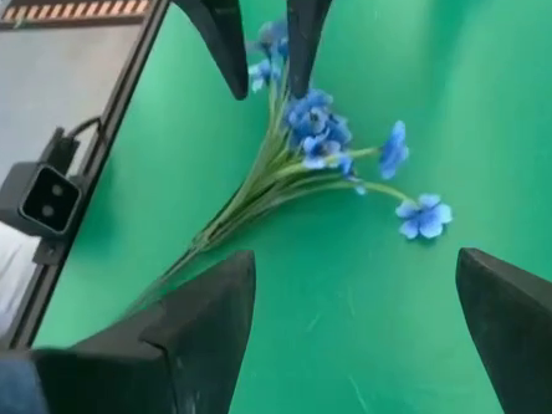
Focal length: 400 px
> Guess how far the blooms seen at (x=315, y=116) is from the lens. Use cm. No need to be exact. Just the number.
30
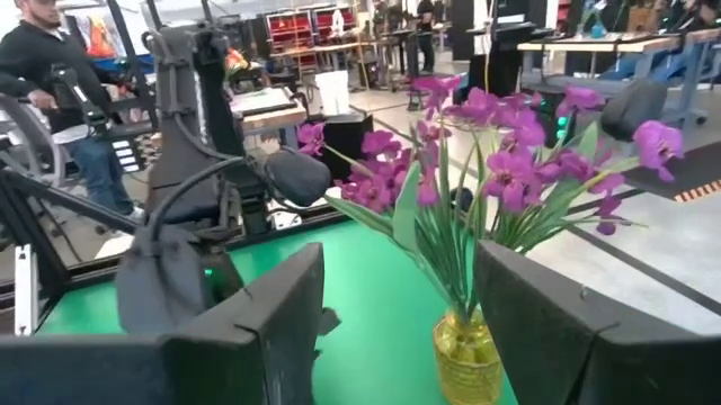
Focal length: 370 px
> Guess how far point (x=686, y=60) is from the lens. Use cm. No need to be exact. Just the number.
268
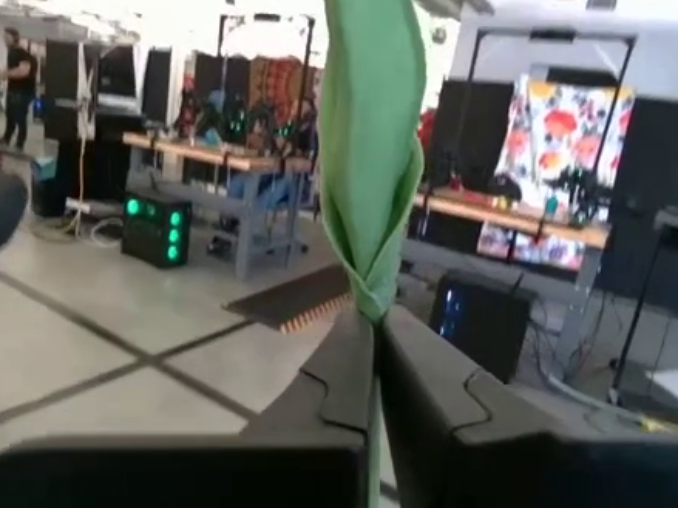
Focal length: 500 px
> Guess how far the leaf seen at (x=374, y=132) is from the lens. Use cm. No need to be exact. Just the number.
10
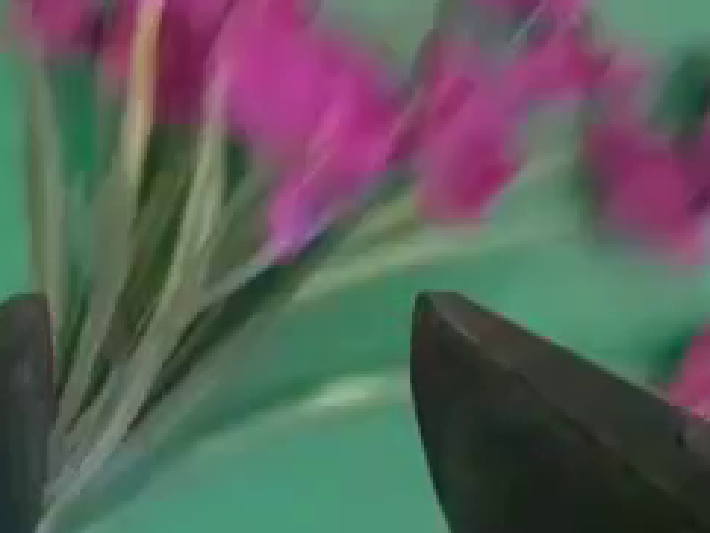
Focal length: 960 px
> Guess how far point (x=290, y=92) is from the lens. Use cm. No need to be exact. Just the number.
19
